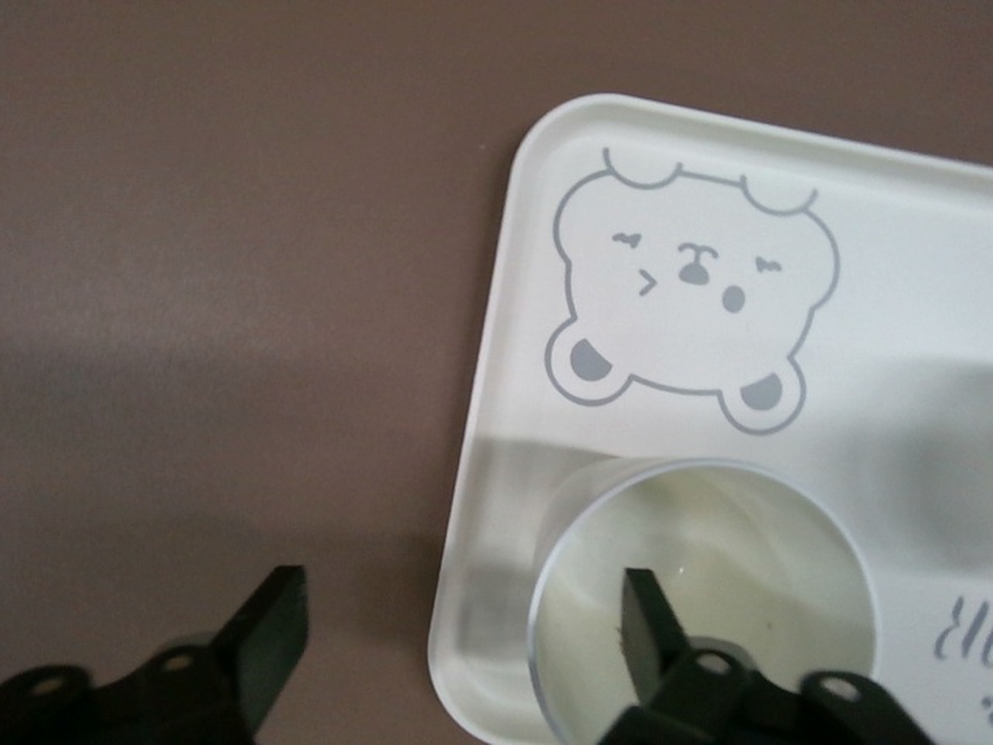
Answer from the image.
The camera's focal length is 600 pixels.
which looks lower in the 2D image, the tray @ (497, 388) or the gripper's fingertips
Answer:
the gripper's fingertips
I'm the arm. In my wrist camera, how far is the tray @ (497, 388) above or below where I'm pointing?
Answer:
up: 5.5 cm
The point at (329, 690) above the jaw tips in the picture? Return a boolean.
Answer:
false
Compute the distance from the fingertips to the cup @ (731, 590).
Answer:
about 8.7 cm
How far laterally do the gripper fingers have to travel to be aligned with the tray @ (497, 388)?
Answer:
right: 0.9 cm
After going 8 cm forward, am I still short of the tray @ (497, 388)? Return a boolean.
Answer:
false
